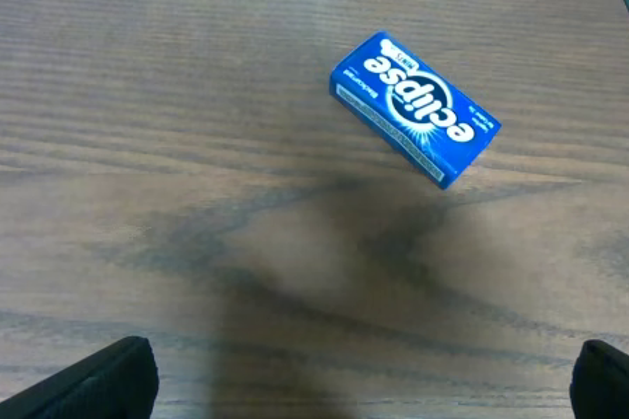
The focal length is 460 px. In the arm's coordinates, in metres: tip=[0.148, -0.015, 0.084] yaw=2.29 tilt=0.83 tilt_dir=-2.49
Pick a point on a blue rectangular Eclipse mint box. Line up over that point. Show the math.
Blue rectangular Eclipse mint box: pixel (415, 108)
Going straight down, the gripper lands at: (340, 372)
Gap right in the image ≈ 0.031 m
Gap up in the image ≈ 0.113 m
Image right, in the arm's axes = (cos(yaw), sin(yaw)) = (cos(2.29), sin(2.29)) = (-0.659, 0.752)
Image up, in the arm's axes = (-sin(yaw), cos(yaw)) = (-0.752, -0.659)
Move = gap right × image right + gap up × image up = 0.031 × (-0.659, 0.752) + 0.113 × (-0.752, -0.659) = (-0.105, -0.051) m
Goal = tip + move = (0.148, -0.015) + (-0.105, -0.051) = (0.043, -0.066) m
Length of the move = √((-0.105)² + (-0.051)²) = 0.117 m
Lined up before the move (within 0.02 m)? 0.117 ≥ 0.02, so no
